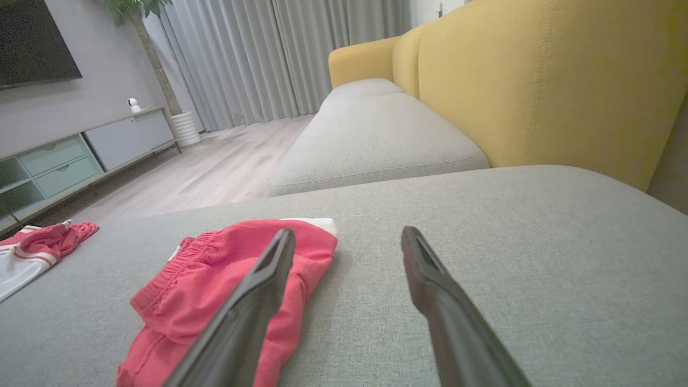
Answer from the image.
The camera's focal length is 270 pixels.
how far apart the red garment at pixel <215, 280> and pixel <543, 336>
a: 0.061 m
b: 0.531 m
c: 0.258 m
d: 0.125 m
c

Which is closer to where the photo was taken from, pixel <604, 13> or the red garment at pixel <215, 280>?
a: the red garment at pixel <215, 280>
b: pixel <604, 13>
a

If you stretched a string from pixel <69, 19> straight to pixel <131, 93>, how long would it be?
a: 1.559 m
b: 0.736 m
b

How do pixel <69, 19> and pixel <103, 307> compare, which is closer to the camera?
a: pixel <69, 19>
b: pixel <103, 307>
b

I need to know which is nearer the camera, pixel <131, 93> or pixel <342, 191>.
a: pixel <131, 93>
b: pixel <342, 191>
b

